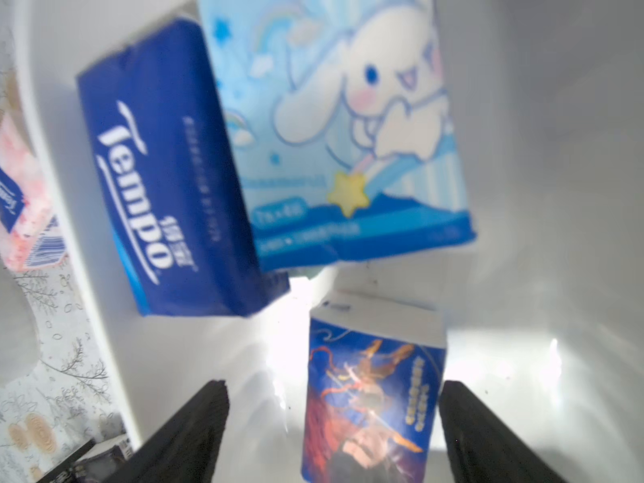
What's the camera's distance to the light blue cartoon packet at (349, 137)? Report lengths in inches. around 2.2 in
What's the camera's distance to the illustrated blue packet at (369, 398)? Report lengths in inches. around 3.8 in
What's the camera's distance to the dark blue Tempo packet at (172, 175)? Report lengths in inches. around 2.8 in
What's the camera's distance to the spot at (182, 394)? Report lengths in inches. around 4.3 in
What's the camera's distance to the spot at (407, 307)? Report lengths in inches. around 4.6 in
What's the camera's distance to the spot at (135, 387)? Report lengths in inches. around 3.7 in
